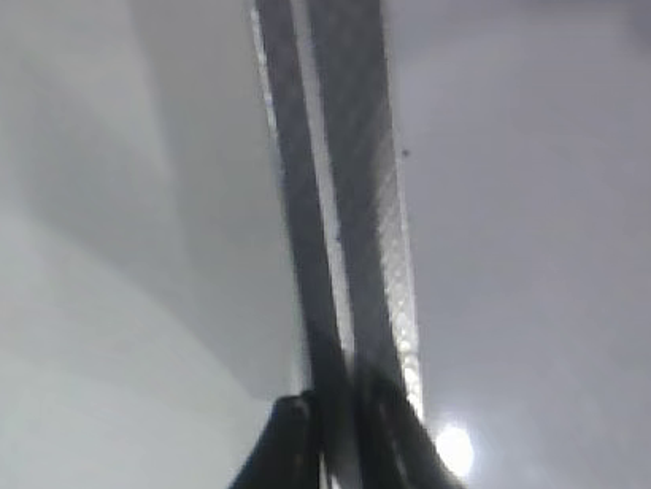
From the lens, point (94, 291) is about 15.3 cm away.
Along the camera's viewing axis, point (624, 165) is 14.3 cm out.
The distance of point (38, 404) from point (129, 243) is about 4.2 cm.
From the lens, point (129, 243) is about 15.0 cm away.
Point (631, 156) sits 14.3 cm from the camera.
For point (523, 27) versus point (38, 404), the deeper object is point (38, 404).
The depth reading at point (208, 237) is 15.0 cm.
